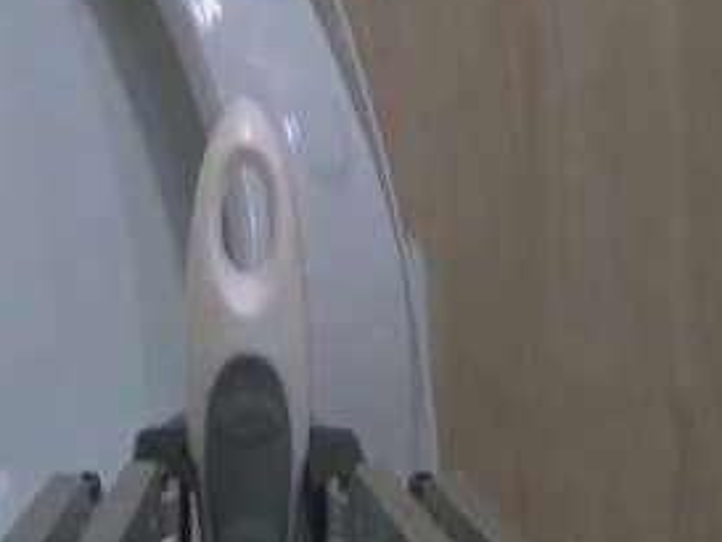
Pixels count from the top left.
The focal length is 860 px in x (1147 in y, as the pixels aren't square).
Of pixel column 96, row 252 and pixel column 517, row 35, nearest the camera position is pixel column 96, row 252.
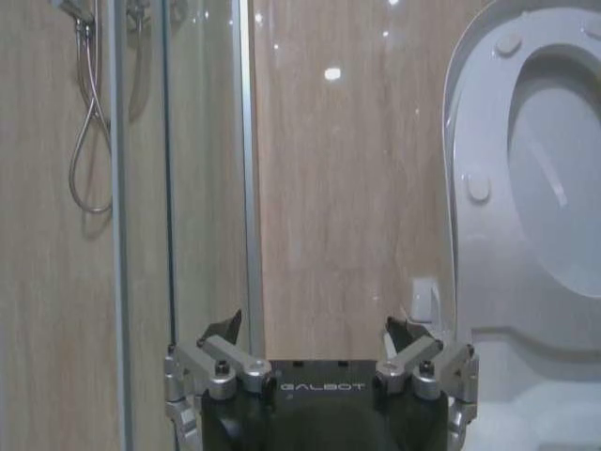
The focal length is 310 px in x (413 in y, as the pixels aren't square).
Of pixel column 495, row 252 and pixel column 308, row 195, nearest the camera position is pixel column 495, row 252.
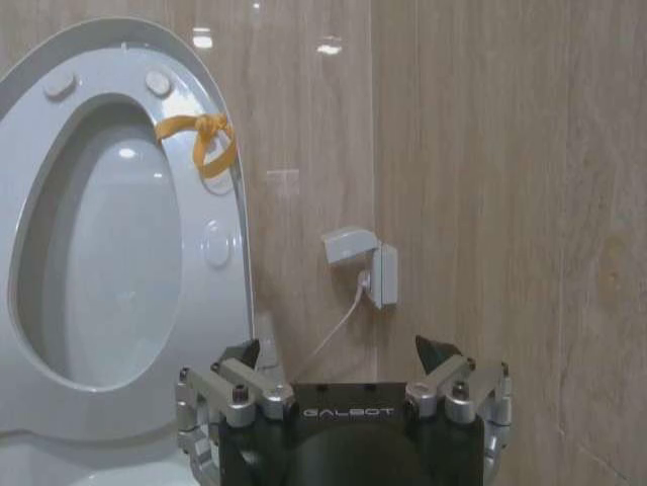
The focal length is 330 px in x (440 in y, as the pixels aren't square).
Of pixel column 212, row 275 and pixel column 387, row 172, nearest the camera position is pixel column 212, row 275.
